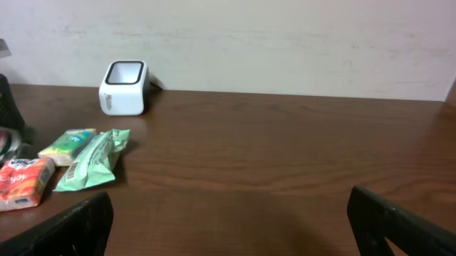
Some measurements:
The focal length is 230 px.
If a printed copy of the photo were rotated by 180 degrees once, where would the teal packet at column 89, row 171 be, right or left? Format: JSON
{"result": "right"}
Would the teal packet at column 89, row 171 be in the half of this photo touching the neighbouring image if the neighbour went on the left? Format: JSON
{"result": "yes"}
